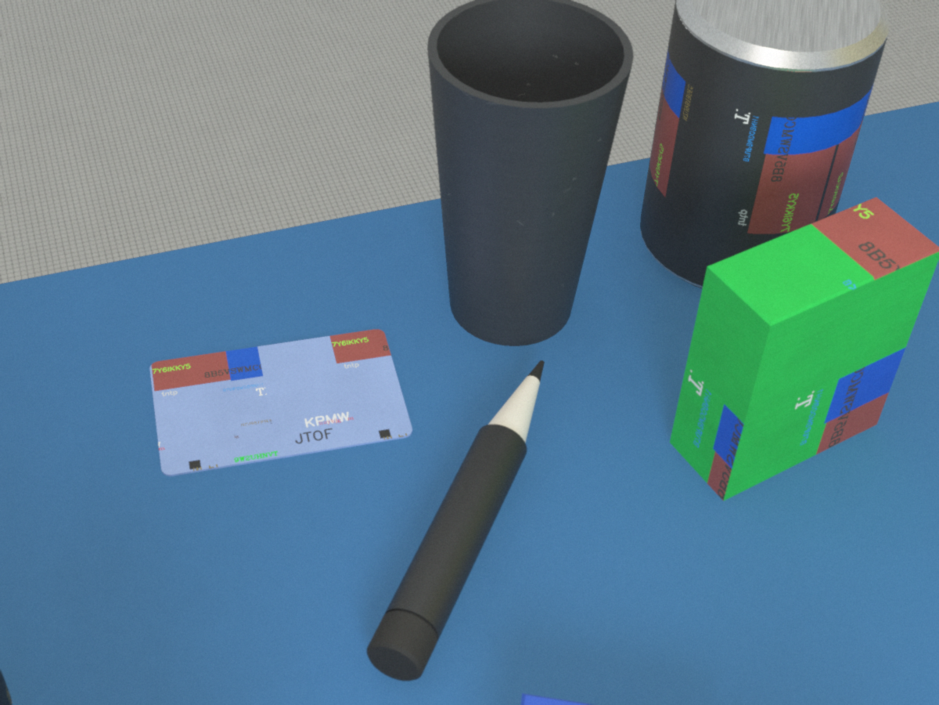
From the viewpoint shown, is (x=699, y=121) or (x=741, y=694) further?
(x=699, y=121)

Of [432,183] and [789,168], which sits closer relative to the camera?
[789,168]

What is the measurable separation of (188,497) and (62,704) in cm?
8.1

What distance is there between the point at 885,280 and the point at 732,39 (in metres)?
0.099

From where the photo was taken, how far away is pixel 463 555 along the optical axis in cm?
41.3

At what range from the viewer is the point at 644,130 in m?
1.934

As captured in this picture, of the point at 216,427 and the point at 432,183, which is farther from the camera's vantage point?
the point at 432,183

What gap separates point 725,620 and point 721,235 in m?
0.151

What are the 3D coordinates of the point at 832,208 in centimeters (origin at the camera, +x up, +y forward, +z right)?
(5.4, 50.5, 13.6)

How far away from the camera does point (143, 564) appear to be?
42.5cm

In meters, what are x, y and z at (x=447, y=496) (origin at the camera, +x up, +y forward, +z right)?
(-0.046, 0.430, -0.007)

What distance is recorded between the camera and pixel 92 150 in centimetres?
185.8

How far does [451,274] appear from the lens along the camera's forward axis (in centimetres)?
49.1

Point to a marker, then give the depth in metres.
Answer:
(454, 540), 0.414 metres

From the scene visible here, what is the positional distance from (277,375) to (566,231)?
116 millimetres

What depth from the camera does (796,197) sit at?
19.10 inches

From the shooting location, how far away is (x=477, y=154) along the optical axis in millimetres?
433

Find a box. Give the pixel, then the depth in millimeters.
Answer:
(799, 344), 409 millimeters

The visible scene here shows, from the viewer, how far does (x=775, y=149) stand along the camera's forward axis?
468mm
